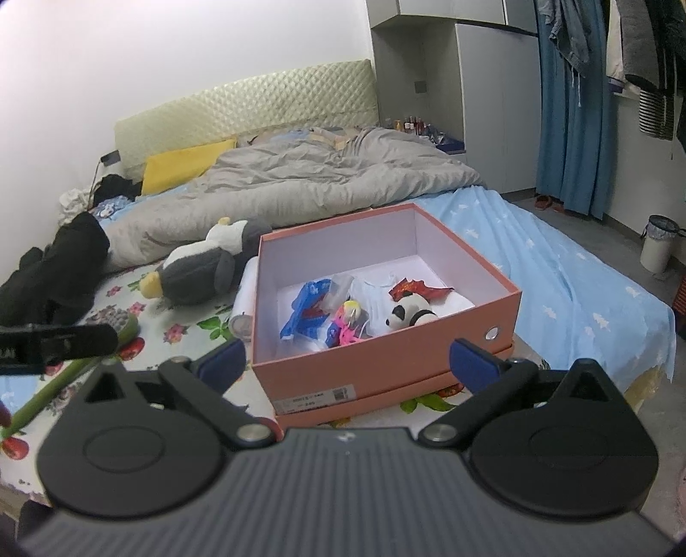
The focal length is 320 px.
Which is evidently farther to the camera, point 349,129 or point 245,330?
point 349,129

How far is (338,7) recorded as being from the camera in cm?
166.0

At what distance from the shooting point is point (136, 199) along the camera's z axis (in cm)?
159.9

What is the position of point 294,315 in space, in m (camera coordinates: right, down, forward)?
(-0.073, 0.068, 0.432)

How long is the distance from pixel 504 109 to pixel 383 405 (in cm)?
212.0

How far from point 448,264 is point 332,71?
1846 millimetres

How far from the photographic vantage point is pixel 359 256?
0.642 metres

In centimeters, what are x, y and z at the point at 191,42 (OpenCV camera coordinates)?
(-105.3, -151.2, 155.2)

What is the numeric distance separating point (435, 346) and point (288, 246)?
36.2 cm

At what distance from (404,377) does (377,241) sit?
33.9 centimetres

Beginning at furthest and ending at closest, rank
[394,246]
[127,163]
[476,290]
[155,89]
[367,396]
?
[127,163] → [155,89] → [394,246] → [476,290] → [367,396]

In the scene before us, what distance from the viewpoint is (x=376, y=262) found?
0.656 metres

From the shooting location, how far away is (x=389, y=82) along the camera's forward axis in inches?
76.64

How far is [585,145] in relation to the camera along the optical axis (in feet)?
5.131

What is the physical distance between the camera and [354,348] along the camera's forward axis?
1.008 feet

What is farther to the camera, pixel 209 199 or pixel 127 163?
pixel 127 163

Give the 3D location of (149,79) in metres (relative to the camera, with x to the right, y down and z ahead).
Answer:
(-1.355, -1.288, 1.588)

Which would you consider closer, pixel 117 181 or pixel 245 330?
pixel 245 330

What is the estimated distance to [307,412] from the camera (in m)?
0.338

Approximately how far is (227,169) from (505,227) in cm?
107.9

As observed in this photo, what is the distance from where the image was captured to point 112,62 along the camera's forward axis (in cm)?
141.5

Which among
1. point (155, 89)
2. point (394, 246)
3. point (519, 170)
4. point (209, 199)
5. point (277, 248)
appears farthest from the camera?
point (519, 170)

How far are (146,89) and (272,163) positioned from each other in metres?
1.447
